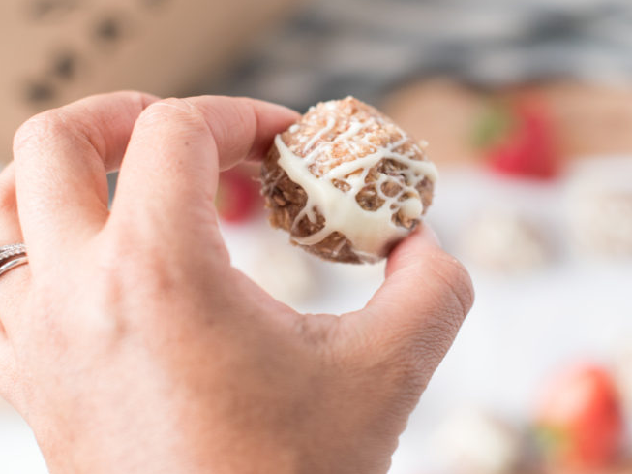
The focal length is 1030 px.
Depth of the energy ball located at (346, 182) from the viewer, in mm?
212 mm, roughly.
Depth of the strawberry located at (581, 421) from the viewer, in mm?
350 mm, roughly.
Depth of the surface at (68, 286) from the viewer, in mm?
175 mm, roughly.
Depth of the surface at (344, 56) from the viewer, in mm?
398 mm, roughly.
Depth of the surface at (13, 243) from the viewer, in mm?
198 mm, roughly.
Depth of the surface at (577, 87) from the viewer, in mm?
403 mm, roughly.
